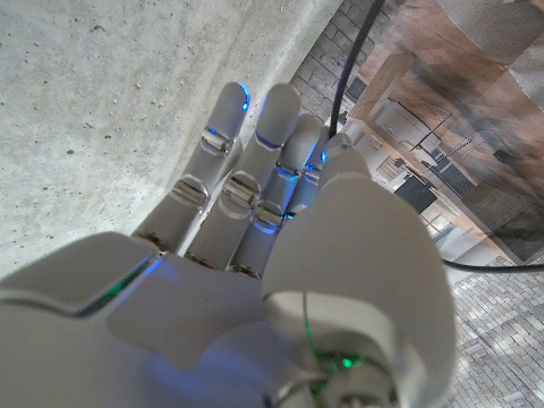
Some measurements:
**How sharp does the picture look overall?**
Somewhat soft and grainy

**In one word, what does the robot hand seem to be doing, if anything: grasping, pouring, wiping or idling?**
Idling

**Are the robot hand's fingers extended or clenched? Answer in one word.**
Extended

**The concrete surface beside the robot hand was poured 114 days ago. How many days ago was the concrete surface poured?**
114 days ago

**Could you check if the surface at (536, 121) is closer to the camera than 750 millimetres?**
Yes.

